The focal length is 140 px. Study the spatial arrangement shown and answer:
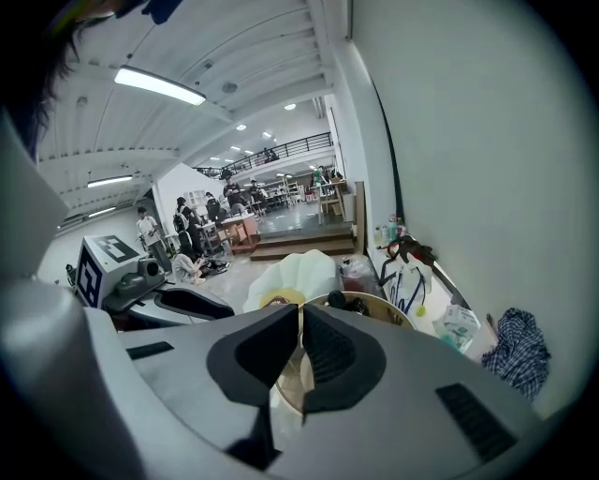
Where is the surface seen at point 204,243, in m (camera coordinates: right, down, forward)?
(-2.466, 0.166, 3.234)

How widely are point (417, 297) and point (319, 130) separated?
23.910ft

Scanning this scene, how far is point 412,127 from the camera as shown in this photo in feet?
2.00

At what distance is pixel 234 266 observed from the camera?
8.022ft

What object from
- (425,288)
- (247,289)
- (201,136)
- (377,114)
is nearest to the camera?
(425,288)

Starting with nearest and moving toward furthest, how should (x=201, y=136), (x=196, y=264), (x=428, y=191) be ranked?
(x=428, y=191)
(x=196, y=264)
(x=201, y=136)

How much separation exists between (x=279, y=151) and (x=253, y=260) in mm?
5509

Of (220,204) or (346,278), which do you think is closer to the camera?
(346,278)

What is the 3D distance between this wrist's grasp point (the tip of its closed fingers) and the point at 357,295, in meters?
0.73

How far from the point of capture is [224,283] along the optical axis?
1.95m

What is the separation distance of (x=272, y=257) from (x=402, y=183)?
6.889 feet

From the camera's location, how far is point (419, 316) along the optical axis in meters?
0.51

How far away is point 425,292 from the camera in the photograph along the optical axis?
21.23 inches

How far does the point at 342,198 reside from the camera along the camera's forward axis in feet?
8.18

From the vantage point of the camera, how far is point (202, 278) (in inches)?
82.40

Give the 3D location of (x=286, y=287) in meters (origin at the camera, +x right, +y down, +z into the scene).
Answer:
(-0.131, 0.471, 1.280)

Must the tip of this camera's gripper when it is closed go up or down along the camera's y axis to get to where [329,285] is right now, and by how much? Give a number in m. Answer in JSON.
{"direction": "down", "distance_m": 0.269}

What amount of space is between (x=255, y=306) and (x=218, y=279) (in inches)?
54.01

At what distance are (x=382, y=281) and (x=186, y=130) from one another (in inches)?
161.76

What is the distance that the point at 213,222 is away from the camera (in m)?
3.34

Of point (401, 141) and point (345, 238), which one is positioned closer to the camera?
point (401, 141)

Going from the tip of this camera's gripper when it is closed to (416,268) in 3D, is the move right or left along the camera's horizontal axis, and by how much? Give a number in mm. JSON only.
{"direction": "right", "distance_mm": 576}

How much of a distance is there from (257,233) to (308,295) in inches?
90.92

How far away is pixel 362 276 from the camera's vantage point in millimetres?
1124

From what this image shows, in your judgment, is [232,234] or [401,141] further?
[232,234]

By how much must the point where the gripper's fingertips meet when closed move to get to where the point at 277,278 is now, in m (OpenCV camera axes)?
(-0.220, 0.356, 1.234)

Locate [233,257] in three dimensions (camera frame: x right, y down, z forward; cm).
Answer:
(-143.5, 43.8, 284.7)
